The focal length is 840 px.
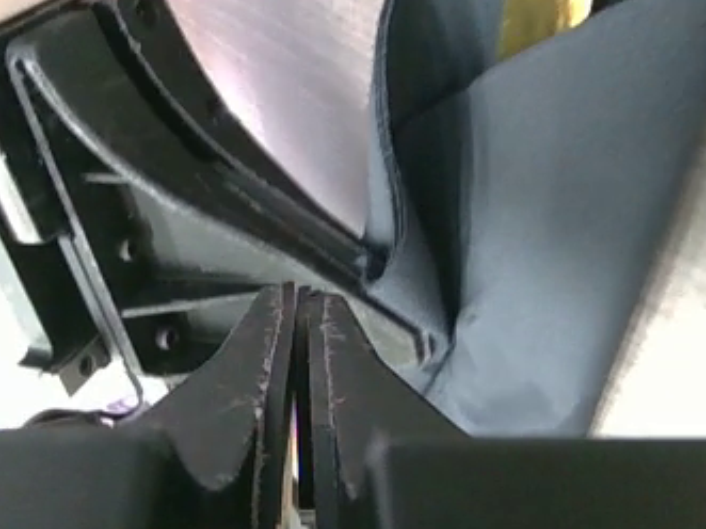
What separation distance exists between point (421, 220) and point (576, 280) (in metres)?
0.045

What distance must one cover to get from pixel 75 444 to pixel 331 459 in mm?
46

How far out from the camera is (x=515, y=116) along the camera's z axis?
0.150m

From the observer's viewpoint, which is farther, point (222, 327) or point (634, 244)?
point (222, 327)

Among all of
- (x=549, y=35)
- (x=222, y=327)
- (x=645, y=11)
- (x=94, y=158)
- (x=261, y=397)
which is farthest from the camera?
(x=222, y=327)

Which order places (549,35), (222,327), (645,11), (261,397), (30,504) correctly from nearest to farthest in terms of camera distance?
(30,504) → (261,397) → (645,11) → (549,35) → (222,327)

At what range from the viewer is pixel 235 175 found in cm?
21.2

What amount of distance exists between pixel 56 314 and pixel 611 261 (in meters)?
0.144

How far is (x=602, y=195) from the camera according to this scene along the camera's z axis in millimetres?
141

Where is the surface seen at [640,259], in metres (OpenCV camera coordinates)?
(0.048, -0.001, 0.142)

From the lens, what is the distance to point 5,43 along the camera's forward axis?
0.187 m

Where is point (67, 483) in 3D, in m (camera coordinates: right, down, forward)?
(-0.013, 0.010, 0.037)

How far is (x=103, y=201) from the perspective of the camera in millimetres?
209

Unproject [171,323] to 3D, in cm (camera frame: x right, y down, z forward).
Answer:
(-5.1, 1.6, 23.3)

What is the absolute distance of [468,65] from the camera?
6.27 inches

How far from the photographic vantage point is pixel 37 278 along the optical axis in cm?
21.4

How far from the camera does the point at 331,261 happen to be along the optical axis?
0.683 ft

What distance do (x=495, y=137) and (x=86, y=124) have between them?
93 millimetres

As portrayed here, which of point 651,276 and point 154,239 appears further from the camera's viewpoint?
point 154,239

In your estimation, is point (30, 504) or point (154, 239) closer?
point (30, 504)

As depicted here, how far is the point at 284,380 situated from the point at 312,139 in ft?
0.508

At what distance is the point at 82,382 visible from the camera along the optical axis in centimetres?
22.3

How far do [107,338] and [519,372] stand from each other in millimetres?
110
